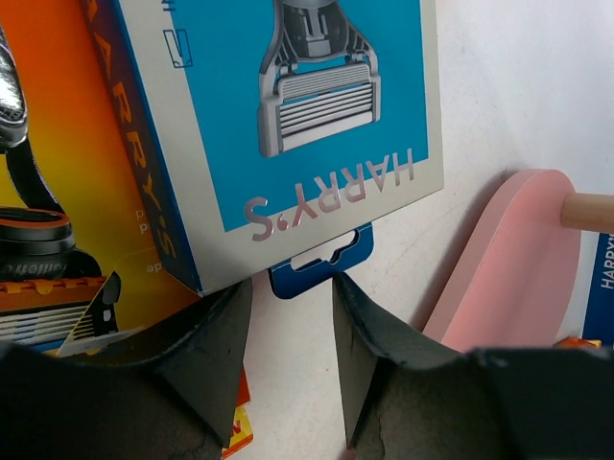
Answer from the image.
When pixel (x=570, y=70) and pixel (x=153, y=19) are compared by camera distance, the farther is pixel (x=570, y=70).
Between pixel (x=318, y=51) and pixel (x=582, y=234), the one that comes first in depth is pixel (x=318, y=51).
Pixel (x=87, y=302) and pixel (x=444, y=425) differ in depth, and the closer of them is pixel (x=444, y=425).
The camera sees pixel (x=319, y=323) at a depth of 21 cm.
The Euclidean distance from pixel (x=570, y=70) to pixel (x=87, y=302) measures 42 cm.
